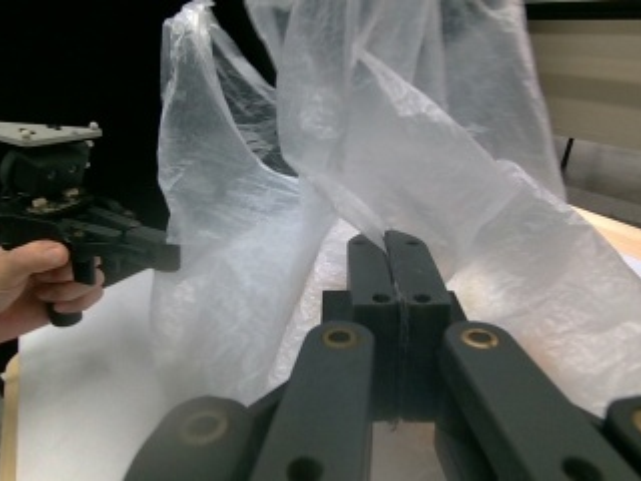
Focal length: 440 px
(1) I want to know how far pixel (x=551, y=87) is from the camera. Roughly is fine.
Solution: Maybe 59 inches.
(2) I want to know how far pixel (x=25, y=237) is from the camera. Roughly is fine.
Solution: Maybe 13 inches.
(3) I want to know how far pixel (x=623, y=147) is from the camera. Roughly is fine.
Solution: Maybe 54 inches.
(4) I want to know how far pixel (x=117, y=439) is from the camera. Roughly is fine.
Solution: Maybe 13 inches.
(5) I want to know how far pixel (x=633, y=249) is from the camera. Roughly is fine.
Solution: Maybe 16 inches.
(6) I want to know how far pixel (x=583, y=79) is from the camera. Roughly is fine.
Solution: Maybe 55 inches.
